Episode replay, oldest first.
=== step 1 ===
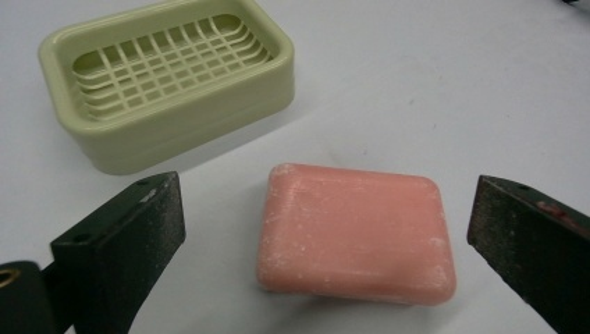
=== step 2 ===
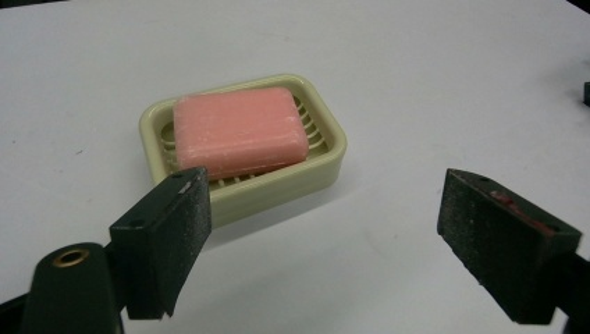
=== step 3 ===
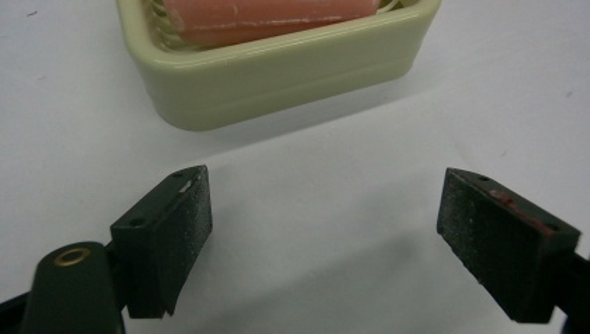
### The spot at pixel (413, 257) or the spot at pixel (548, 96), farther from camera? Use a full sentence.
Out of the spot at pixel (413, 257) and the spot at pixel (548, 96), the one further from the camera is the spot at pixel (548, 96).

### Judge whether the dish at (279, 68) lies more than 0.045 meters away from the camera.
Yes.

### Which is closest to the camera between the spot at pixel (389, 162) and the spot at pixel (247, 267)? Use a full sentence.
Looking at the spot at pixel (389, 162) and the spot at pixel (247, 267), the camera sits closer to the spot at pixel (247, 267).

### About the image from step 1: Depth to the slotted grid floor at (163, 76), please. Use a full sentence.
The camera depth at the slotted grid floor at (163, 76) is 0.171 meters.

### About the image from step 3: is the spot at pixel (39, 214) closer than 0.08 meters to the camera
No.

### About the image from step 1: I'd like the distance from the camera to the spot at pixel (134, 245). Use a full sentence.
The spot at pixel (134, 245) sits 0.067 meters from the camera.

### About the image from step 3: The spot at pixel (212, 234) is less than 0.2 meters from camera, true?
Yes.

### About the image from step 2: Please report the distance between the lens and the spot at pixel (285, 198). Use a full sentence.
The spot at pixel (285, 198) lies at roughly 0.198 meters from the camera.

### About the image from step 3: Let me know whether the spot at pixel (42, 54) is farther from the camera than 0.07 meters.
Yes.

